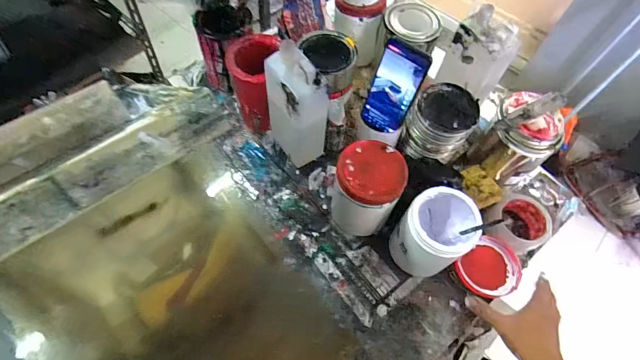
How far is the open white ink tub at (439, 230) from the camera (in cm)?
55.5
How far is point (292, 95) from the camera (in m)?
0.55
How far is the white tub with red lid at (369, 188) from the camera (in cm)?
57.4
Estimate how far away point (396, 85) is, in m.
0.58
